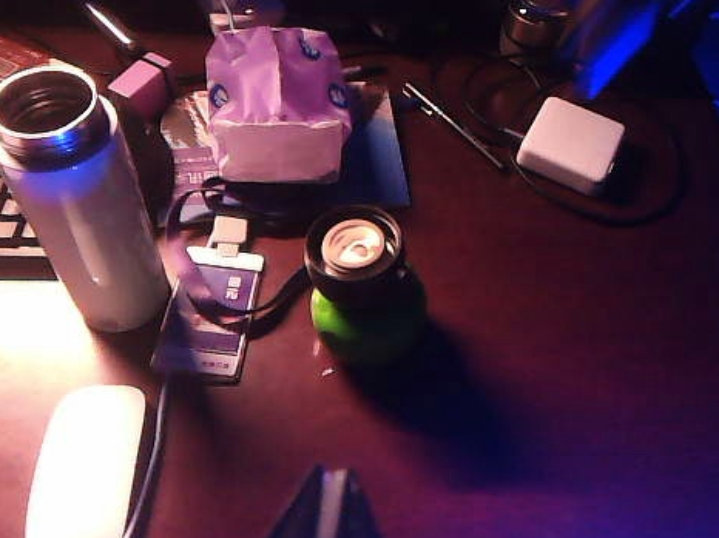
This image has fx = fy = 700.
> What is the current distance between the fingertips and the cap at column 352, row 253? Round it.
13 in
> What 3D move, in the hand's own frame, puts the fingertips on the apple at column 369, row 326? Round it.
left 1 in, down 8 in and forward 12 in
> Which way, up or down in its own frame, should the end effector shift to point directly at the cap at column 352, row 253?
down
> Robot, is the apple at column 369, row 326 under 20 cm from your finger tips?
no
